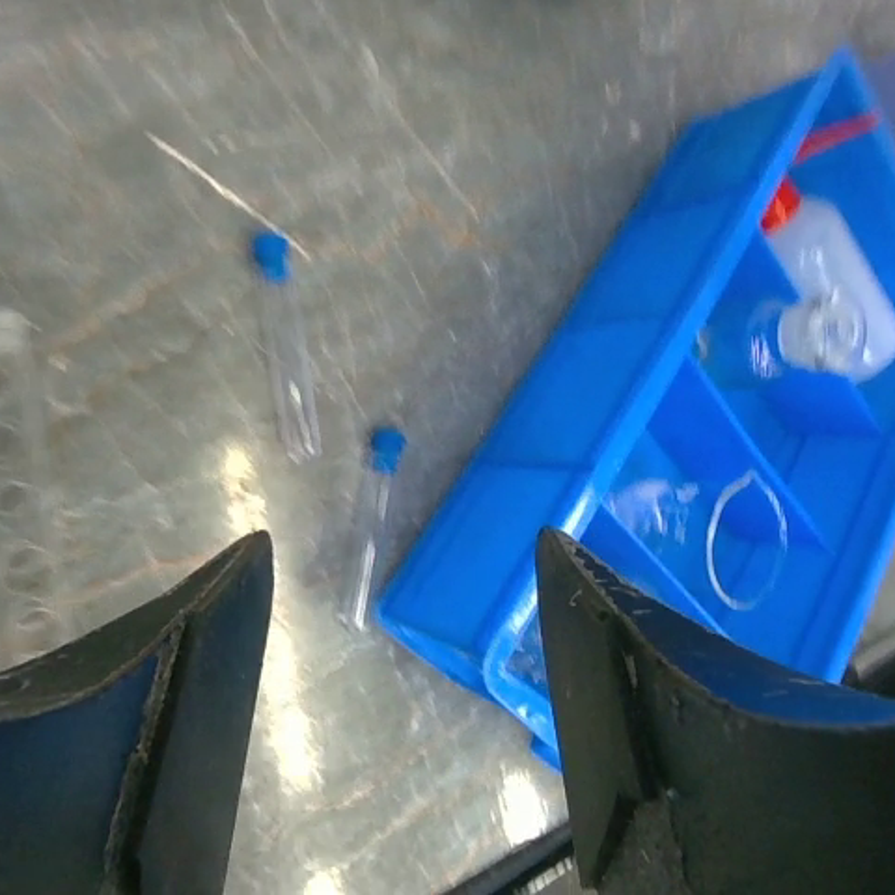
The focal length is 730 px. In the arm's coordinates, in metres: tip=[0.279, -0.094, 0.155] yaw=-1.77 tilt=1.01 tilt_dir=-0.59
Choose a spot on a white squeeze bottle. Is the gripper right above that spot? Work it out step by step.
White squeeze bottle: pixel (841, 327)
Spot straight below the gripper: (210, 508)
Error right in the image ≈ 0.259 m
Error up in the image ≈ 0.076 m
Image right, in the arm's axes = (cos(yaw), sin(yaw)) = (cos(-1.77), sin(-1.77)) = (-0.198, -0.980)
Image up, in the arm's axes = (-sin(yaw), cos(yaw)) = (0.980, -0.198)
Move = error right * image right + error up * image up = 0.259 * (-0.198, -0.980) + 0.076 * (0.980, -0.198) = (0.023, -0.269) m
Goal = tip + move = (0.279, -0.094) + (0.023, -0.269) = (0.302, -0.363) m
Distance to move = sqrt(0.023^2 + (-0.269)^2) = 0.270 m
Lined up (within 0.02 m)? 0.270 >= 0.02, so no
